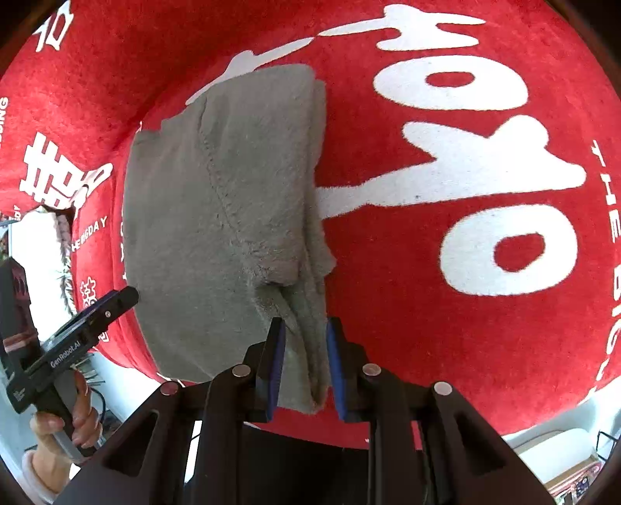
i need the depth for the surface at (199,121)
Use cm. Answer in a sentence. In camera coordinates, the surface at (199,121) has a depth of 15.4 centimeters.
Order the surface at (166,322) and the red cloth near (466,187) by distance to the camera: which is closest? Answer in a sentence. Between the surface at (166,322) and the red cloth near (466,187), the lens is nearest to the red cloth near (466,187).
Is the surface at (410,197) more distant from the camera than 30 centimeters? Nope.
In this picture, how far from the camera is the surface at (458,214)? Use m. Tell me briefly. The surface at (458,214) is at a depth of 0.126 meters.
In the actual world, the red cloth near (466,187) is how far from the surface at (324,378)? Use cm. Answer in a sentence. From the red cloth near (466,187) to the surface at (324,378) it is 15.4 centimeters.
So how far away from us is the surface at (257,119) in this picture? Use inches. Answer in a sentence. In camera coordinates, the surface at (257,119) has a depth of 5.1 inches.
